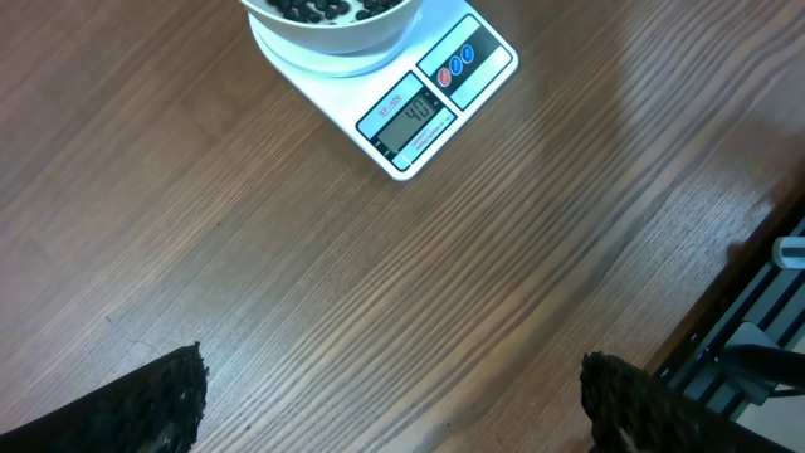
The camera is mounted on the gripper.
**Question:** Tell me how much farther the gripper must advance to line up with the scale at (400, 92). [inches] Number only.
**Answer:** 10.7

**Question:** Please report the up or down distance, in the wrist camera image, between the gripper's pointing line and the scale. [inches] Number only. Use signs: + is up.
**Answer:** 1.0

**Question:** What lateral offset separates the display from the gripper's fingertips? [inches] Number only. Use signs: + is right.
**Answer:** 0.4

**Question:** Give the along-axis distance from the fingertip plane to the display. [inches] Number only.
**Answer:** 10.4

